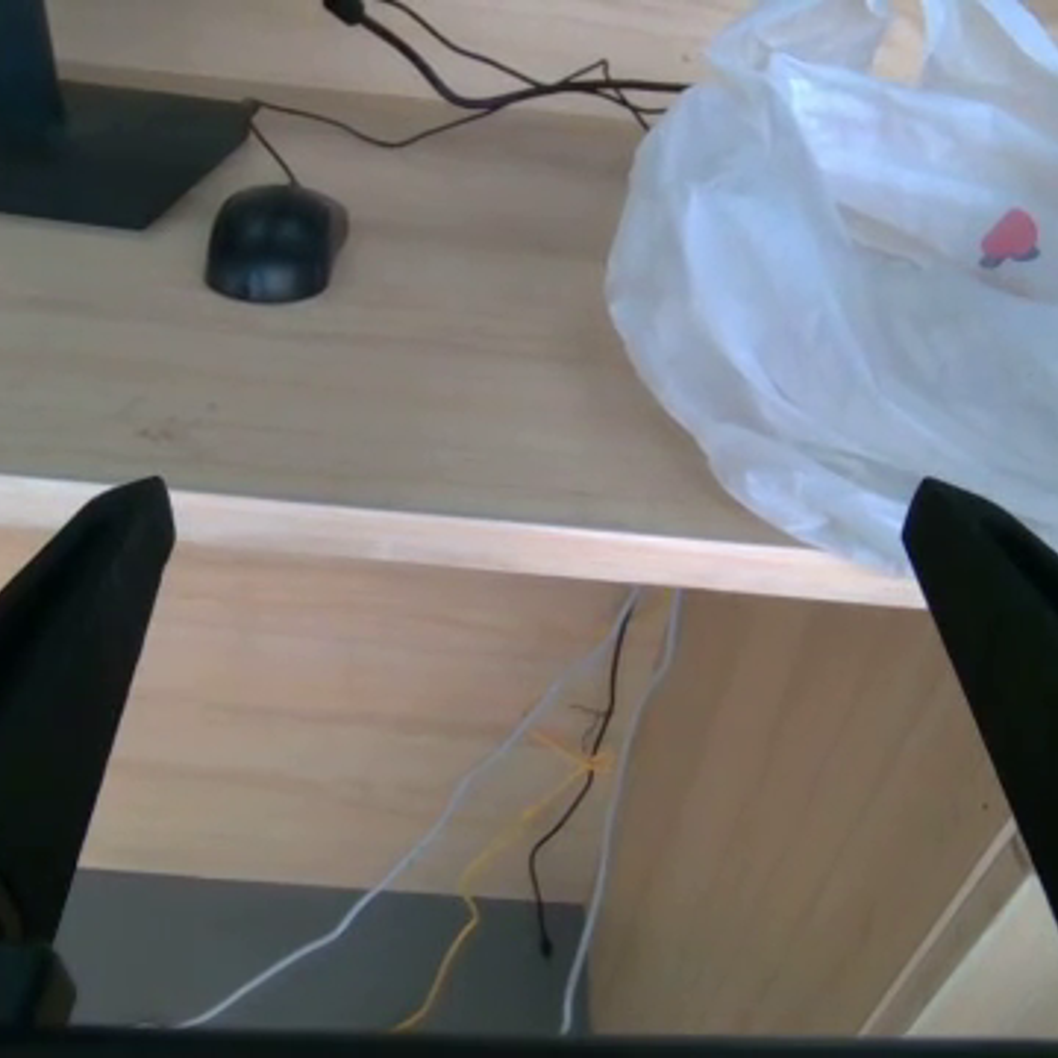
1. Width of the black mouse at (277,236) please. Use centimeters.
5.6 centimeters
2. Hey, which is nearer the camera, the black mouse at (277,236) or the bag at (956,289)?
the bag
